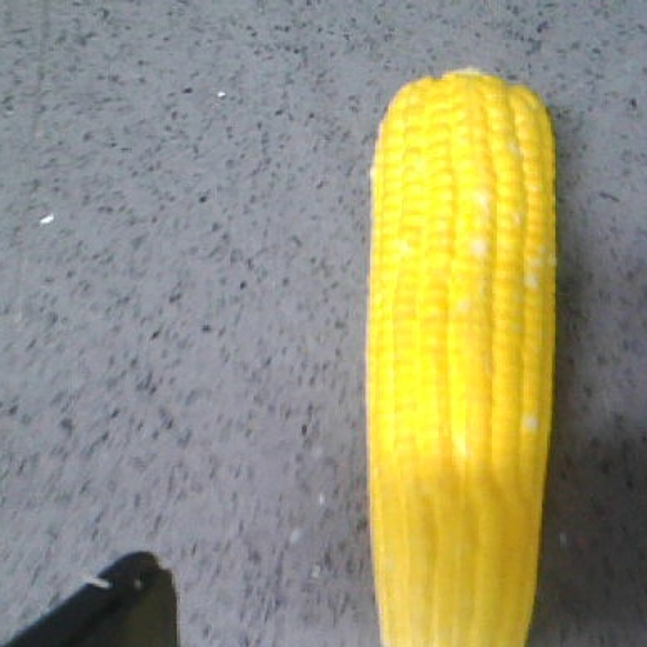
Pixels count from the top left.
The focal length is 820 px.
By how much should the gripper move forward to bring its tips level with the corn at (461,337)? Answer in inches.

3.8

What planar nudge makes the fingers point straight at the corn? Answer in inches.

0.3 right and 0.4 up

